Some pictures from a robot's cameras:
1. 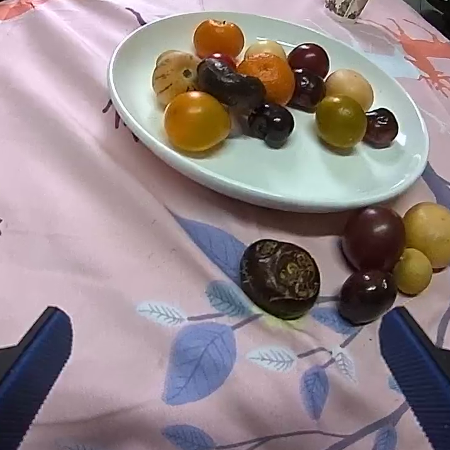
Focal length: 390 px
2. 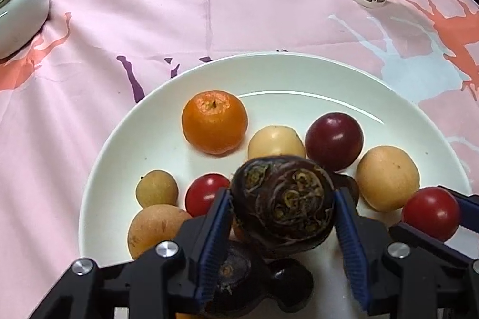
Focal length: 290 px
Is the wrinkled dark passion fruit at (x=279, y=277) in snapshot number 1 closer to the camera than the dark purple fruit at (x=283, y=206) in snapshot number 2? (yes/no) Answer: no
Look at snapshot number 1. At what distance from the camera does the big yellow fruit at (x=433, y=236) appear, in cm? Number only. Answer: 21.5
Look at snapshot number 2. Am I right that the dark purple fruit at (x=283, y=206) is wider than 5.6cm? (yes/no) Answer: no
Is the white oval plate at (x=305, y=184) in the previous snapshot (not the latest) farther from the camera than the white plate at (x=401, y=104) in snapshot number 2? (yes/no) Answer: yes
